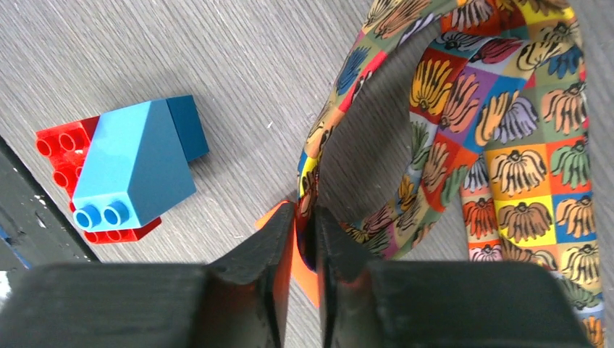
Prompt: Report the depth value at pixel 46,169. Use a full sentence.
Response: The distance from the camera to pixel 46,169 comes out to 212 millimetres.

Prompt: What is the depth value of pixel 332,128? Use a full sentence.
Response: In camera coordinates, pixel 332,128 has a depth of 104 millimetres.

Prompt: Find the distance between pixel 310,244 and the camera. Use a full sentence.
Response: The scene depth at pixel 310,244 is 128 millimetres.

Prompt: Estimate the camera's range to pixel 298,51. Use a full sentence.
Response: The range from the camera to pixel 298,51 is 143 millimetres.

